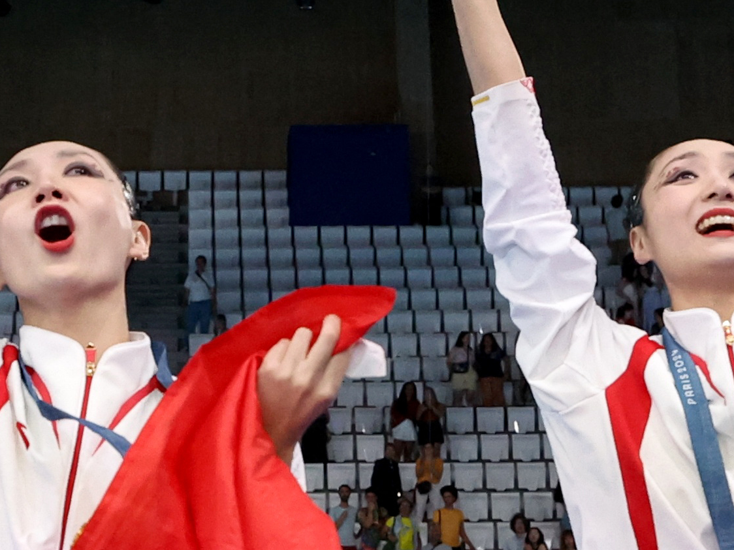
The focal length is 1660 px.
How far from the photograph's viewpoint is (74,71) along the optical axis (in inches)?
921

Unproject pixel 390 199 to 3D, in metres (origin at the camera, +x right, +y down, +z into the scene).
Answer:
(0.29, -0.96, 20.99)

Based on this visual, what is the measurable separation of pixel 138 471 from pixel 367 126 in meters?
18.8

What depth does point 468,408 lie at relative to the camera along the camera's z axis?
17.1 meters

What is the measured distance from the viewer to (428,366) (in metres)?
17.7

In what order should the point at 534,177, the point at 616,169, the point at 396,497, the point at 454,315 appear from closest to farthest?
1. the point at 534,177
2. the point at 396,497
3. the point at 454,315
4. the point at 616,169

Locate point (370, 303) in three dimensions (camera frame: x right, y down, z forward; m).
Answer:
(0.01, 0.04, 2.58)

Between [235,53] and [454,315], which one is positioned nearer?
[454,315]

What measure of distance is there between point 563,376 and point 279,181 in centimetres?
1907

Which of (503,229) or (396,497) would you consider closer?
(503,229)

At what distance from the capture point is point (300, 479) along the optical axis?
2658 mm

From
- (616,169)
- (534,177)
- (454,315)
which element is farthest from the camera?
(616,169)

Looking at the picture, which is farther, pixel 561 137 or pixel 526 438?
pixel 561 137

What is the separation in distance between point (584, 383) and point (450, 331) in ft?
50.4

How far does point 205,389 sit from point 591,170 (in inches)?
819

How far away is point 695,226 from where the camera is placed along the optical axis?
3105 mm

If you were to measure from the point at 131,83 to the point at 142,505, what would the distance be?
2142 cm

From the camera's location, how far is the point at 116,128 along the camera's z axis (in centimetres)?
2327

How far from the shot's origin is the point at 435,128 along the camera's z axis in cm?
2317

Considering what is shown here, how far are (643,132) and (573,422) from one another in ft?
67.8

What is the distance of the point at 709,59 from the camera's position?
2316cm

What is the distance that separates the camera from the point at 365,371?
2655 mm

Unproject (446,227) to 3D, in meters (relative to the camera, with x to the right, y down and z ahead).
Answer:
(0.99, -0.60, 20.79)
